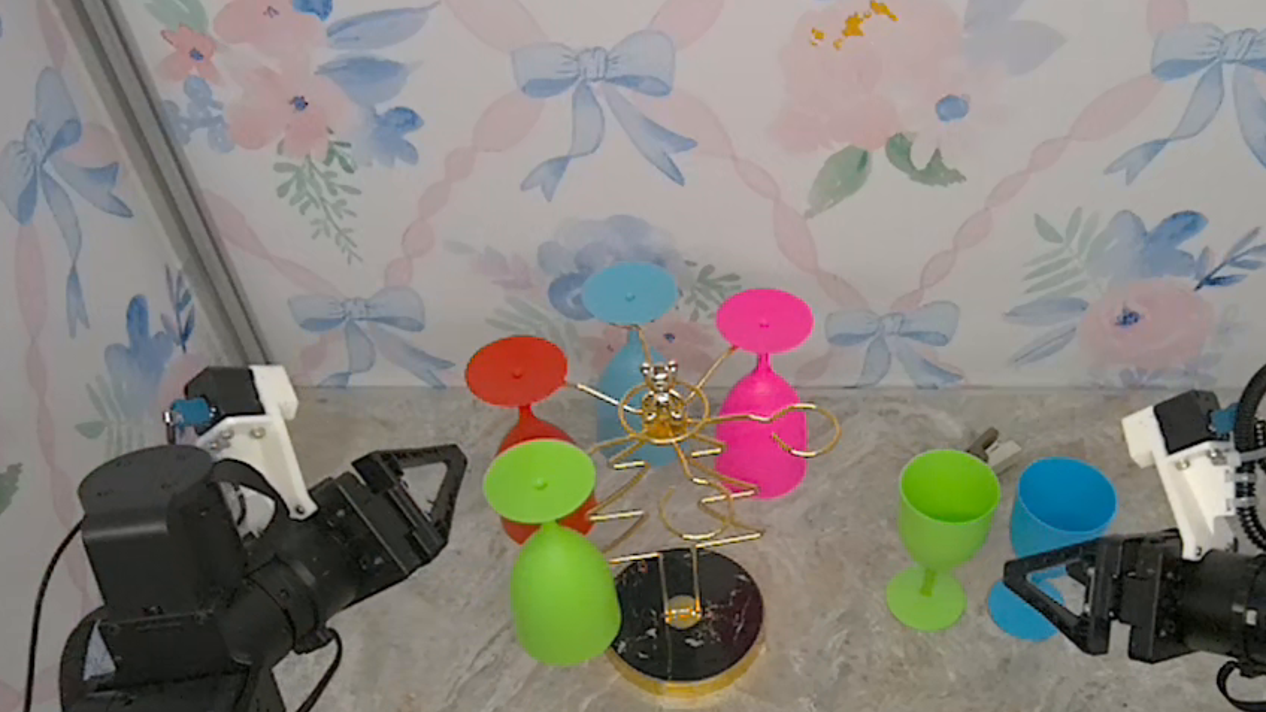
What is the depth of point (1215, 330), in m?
1.209
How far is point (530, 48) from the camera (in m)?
0.965
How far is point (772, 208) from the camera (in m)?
1.089
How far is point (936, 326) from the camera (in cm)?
120.2
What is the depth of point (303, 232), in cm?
110.4
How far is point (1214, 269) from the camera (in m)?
1.147
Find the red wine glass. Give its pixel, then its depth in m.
(521, 372), 0.827 m
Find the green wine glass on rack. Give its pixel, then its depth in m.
(563, 596), 0.818 m
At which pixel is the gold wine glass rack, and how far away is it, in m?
(688, 614), 1.024 m
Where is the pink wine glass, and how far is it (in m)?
(765, 418), 0.807 m
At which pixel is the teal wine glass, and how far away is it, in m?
(629, 297), 0.881 m
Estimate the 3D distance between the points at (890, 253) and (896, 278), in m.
0.035
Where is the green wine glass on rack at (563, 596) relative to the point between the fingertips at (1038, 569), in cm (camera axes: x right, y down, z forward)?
-31.5, 2.6, 12.3
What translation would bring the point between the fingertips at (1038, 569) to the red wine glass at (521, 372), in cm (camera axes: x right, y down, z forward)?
-34.8, -13.9, 13.2
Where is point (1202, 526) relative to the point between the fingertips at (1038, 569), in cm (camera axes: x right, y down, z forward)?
7.0, -2.8, -7.8
